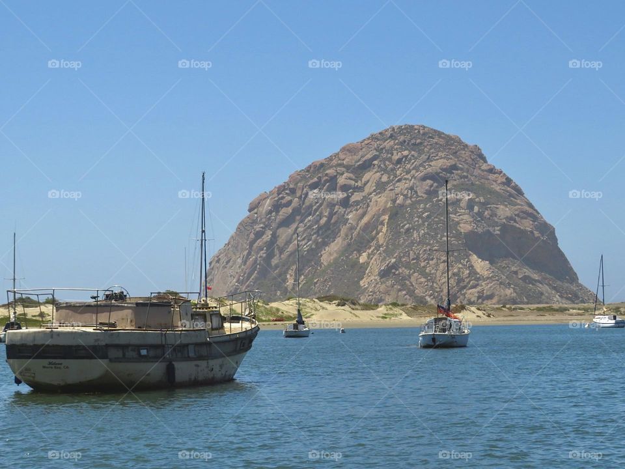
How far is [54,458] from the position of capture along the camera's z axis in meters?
29.9

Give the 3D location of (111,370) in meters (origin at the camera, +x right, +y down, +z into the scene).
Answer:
(-10.91, 7.41, 44.84)

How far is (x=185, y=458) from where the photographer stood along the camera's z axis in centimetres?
2988

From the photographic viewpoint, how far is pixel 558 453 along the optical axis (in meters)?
30.4

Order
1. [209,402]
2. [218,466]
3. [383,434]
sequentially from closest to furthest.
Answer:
[218,466] → [383,434] → [209,402]

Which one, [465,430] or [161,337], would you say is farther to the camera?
[161,337]

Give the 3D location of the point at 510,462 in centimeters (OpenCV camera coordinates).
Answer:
(693, 796, 2886)

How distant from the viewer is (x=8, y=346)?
44562mm

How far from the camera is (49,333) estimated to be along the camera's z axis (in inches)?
1720

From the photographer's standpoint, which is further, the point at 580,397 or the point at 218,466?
the point at 580,397

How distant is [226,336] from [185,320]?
342 cm

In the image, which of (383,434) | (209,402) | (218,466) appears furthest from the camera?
(209,402)

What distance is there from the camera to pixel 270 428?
36.4m

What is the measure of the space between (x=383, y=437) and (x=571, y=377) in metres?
28.7

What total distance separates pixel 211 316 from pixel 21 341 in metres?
12.4

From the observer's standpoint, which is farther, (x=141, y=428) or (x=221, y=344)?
(x=221, y=344)

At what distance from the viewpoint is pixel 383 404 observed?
43.4 metres

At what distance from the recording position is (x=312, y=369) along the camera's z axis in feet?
217

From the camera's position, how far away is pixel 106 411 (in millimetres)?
40500

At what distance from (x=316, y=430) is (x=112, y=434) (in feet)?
28.0

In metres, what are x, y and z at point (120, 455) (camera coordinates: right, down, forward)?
(-7.06, 8.14, 30.38)

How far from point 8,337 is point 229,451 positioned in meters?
19.1

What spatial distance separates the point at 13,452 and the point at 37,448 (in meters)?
0.96
